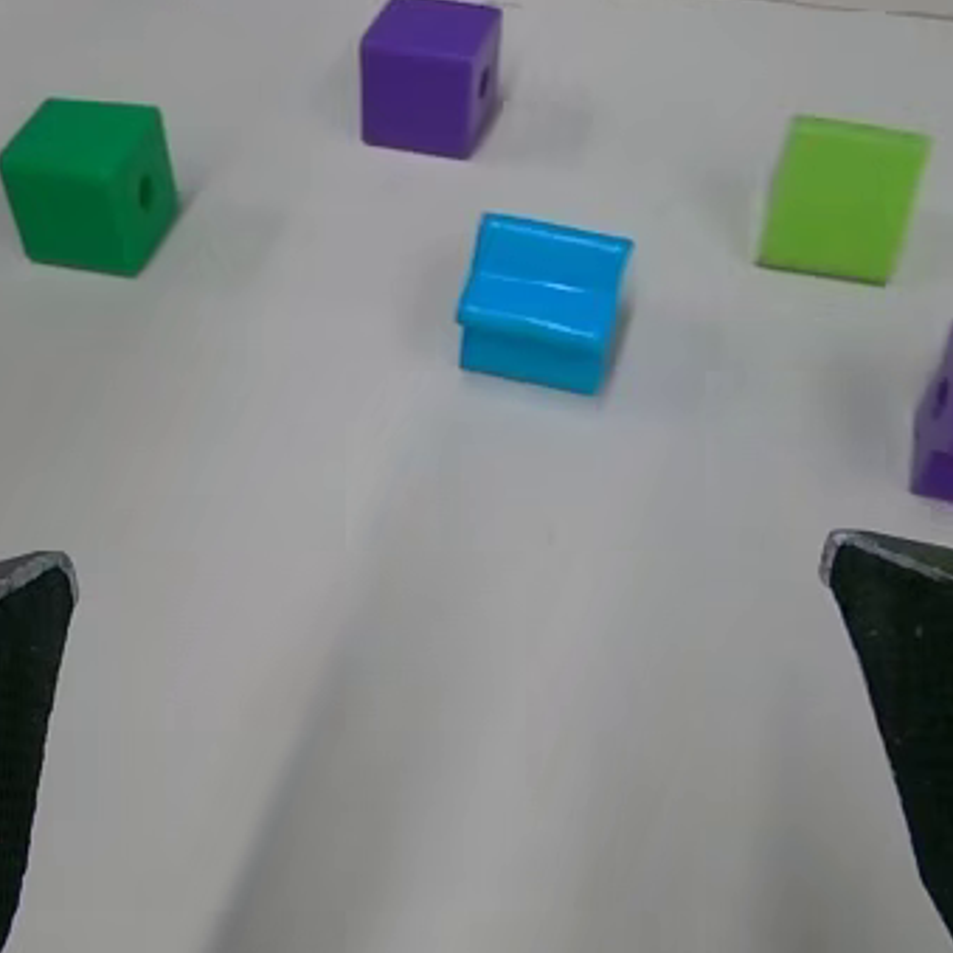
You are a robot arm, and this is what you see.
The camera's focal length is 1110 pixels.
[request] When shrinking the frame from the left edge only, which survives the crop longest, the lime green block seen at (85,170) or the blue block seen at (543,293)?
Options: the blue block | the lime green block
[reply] the blue block
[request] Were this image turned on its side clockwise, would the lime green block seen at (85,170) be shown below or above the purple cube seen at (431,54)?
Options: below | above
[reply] above
